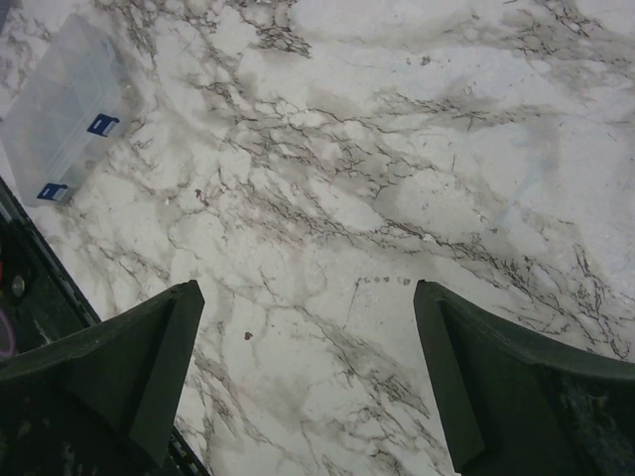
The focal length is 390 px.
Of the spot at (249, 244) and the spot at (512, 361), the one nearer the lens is the spot at (512, 361).
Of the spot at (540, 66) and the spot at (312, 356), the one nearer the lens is the spot at (540, 66).
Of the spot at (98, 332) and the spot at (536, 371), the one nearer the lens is the spot at (536, 371).
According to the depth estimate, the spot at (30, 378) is 64 mm from the camera.
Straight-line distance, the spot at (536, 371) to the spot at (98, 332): 97 mm.
